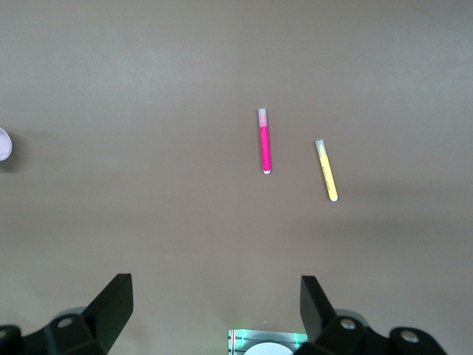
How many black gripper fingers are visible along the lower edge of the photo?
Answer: Two
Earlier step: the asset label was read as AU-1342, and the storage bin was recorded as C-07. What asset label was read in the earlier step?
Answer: The asset label was read as AU-1342.
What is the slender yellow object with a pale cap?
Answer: A marker or pen
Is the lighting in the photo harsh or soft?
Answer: Soft
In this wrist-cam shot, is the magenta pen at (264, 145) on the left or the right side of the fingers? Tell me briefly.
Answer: From the hand's current position, the magenta pen at (264, 145) is to the right.
